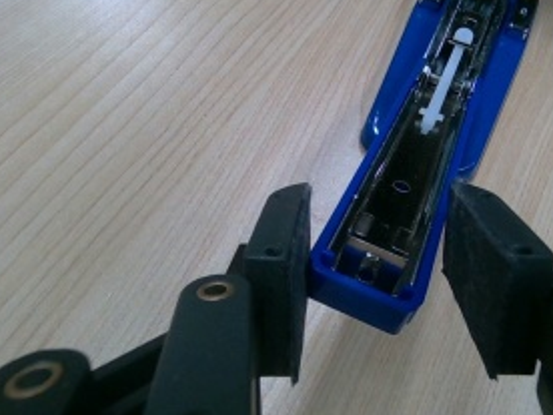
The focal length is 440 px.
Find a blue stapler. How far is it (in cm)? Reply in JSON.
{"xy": [463, 43], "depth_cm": 17.2}
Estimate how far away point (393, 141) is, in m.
0.121
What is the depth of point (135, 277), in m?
0.153
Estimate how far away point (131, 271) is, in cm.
15.3
